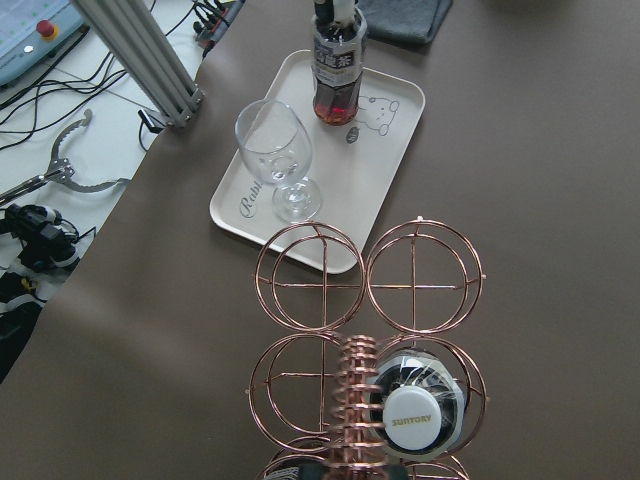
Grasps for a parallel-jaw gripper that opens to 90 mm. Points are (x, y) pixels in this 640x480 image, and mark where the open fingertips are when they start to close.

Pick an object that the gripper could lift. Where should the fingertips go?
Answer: [[233, 157], [311, 127]]

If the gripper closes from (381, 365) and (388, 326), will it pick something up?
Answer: Yes

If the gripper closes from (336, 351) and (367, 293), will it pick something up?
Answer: No

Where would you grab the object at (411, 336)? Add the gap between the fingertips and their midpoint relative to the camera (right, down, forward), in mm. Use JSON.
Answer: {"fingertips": [[370, 340], [425, 350]], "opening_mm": 57, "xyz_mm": [80, 107, 483]}

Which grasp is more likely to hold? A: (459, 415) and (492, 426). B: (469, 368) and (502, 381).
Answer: A

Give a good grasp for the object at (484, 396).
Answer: [[469, 406], [492, 414]]

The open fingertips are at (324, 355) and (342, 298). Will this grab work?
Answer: Yes

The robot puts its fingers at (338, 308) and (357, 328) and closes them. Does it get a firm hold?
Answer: Yes

